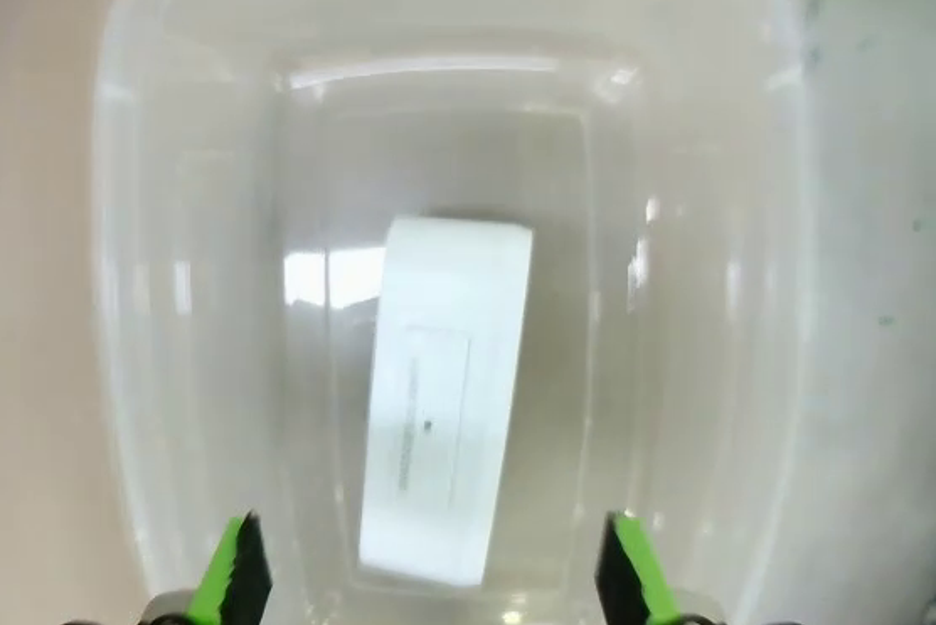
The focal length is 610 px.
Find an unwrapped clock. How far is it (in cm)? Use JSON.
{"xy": [446, 398], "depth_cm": 20.3}
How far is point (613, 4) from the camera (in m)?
0.224
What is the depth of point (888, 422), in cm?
25.0
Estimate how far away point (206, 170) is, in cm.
26.9
